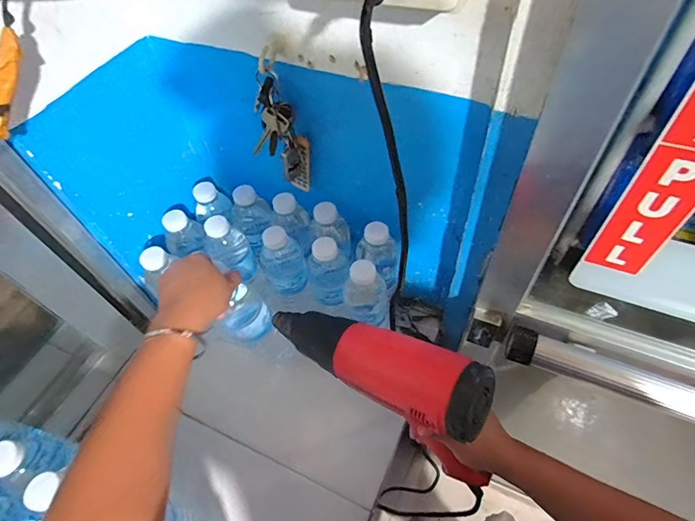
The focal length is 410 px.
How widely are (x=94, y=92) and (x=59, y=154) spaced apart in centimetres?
8.2

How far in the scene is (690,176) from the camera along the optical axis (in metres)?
0.293

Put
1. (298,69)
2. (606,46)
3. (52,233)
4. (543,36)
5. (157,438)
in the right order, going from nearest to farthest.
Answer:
(543,36), (157,438), (298,69), (52,233), (606,46)

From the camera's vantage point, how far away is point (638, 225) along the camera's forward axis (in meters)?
0.343

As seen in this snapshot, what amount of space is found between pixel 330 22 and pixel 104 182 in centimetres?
33.4

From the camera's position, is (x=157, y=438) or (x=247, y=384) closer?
(x=157, y=438)

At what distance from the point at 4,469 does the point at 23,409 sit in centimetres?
27.0

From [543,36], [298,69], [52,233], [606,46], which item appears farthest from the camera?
[606,46]

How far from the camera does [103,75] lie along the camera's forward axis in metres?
0.469

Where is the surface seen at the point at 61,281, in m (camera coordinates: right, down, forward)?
(-0.348, 0.025, 0.505)

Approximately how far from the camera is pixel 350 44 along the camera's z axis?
0.380 m

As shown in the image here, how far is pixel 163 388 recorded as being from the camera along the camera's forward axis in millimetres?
340

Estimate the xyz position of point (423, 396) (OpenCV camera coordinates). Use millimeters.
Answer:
(68, 121, 365)

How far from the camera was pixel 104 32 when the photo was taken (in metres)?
0.439

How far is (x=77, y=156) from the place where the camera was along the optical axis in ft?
1.526

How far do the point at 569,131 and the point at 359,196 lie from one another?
0.802 metres

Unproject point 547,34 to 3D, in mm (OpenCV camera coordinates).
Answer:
(137, -155, 278)

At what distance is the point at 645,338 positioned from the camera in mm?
454

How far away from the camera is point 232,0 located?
0.402 meters

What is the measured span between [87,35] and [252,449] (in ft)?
1.762

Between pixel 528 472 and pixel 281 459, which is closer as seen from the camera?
pixel 528 472

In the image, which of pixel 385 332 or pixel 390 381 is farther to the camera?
pixel 385 332

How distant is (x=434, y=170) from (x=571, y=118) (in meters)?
0.794
